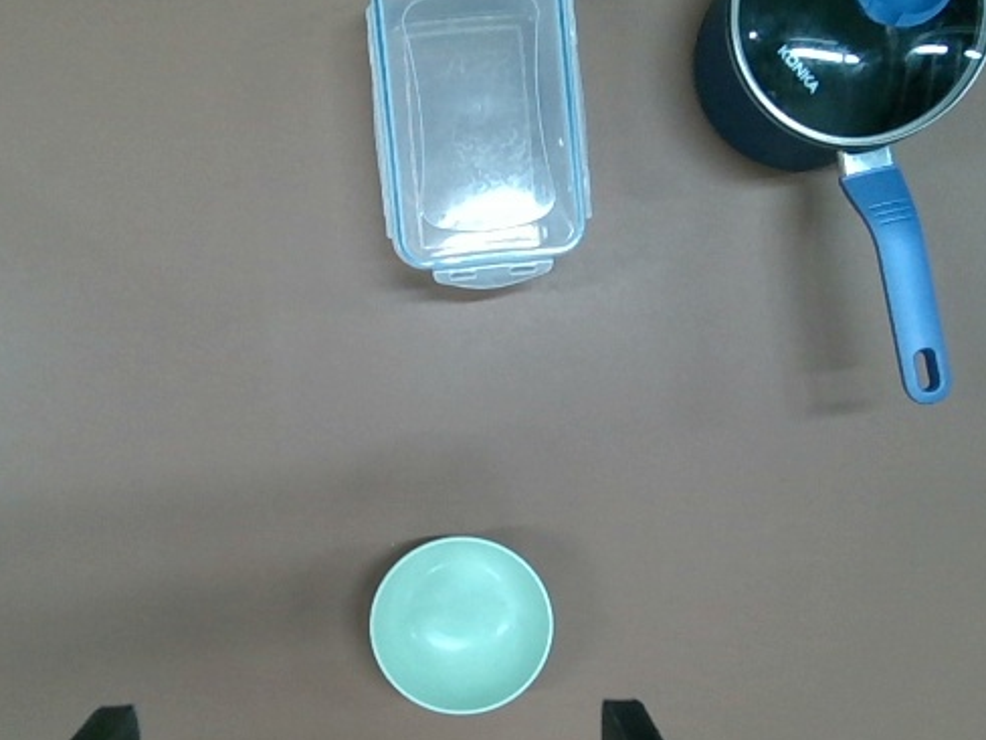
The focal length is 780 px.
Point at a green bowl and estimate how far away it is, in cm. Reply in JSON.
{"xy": [461, 621], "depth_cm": 62.6}
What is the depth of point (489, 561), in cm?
61.6
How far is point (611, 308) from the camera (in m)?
0.61
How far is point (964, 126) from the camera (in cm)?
59.4
